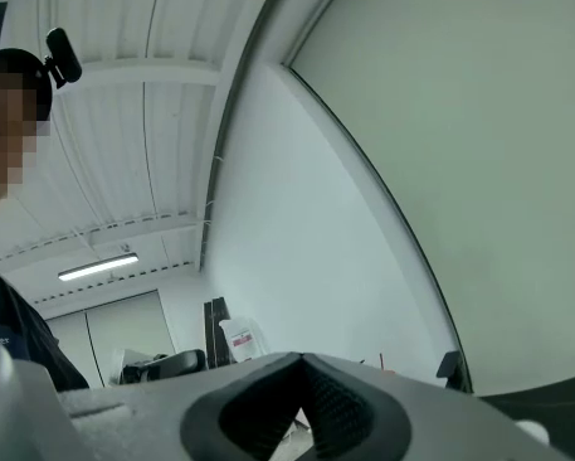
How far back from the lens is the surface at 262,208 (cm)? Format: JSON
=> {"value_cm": 121.0}
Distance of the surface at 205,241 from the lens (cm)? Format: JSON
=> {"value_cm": 310.1}
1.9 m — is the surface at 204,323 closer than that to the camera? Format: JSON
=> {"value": false}
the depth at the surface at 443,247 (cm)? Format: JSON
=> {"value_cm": 51.9}
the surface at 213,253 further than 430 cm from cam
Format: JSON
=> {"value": false}
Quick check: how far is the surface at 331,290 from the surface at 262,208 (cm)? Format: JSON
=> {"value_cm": 68.6}
